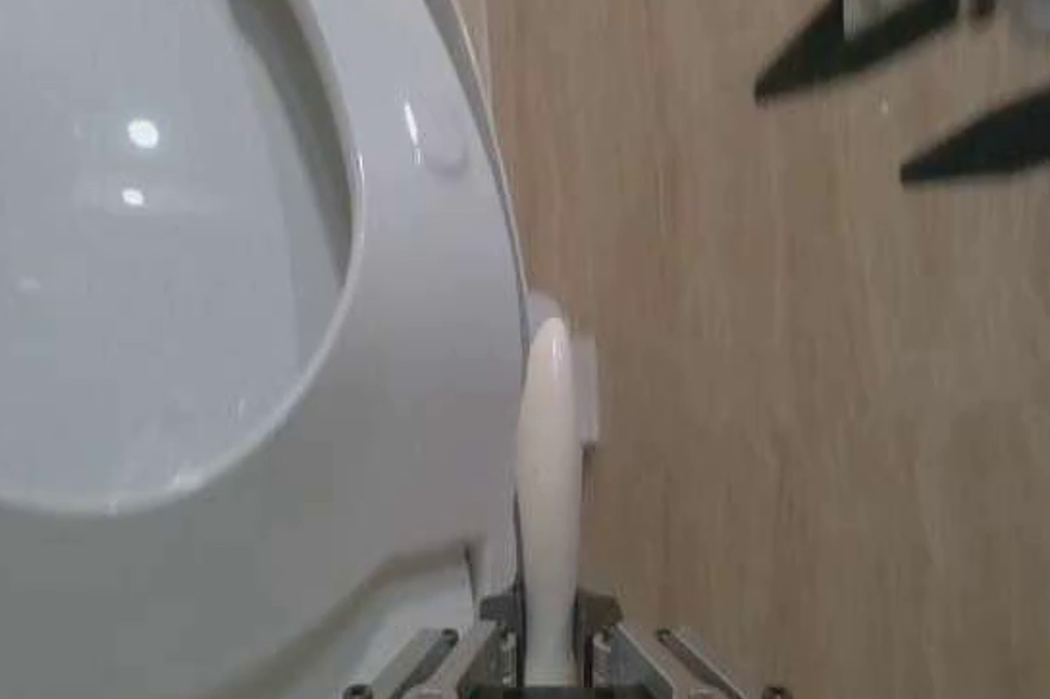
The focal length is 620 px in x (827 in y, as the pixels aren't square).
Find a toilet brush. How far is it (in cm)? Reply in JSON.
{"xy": [550, 466], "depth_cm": 18.1}
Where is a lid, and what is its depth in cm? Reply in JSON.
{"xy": [189, 239], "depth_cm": 30.8}
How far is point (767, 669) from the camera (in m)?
0.540
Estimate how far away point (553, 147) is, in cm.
72.3
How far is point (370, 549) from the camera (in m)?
0.276
